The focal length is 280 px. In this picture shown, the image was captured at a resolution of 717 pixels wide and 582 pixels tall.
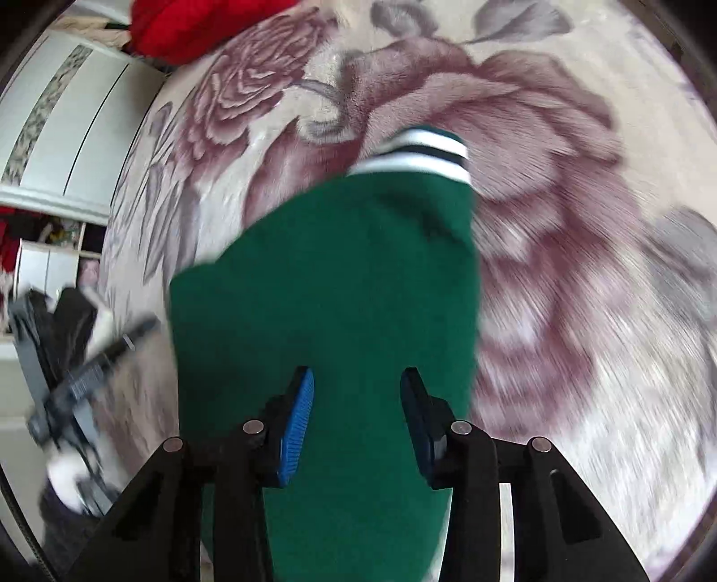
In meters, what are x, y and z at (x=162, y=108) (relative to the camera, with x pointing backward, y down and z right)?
(-0.661, -0.763, -0.744)

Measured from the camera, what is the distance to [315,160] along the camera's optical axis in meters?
0.348

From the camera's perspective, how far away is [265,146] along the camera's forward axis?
393 millimetres

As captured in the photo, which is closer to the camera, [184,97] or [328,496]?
[328,496]

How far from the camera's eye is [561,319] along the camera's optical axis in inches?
9.09

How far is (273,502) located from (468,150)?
0.430 m

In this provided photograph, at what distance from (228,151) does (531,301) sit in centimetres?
55.1

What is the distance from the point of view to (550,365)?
0.234 meters

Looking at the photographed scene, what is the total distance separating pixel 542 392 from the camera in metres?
0.235

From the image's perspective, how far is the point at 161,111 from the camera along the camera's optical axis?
658mm

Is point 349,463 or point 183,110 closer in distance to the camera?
point 349,463

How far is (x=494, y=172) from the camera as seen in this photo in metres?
0.255

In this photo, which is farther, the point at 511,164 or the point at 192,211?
the point at 192,211

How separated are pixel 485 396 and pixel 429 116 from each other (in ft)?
1.137

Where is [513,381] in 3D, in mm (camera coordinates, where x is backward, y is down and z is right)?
(-247, 80, 167)

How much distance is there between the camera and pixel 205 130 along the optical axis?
48.5 centimetres

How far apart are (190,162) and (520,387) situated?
738mm
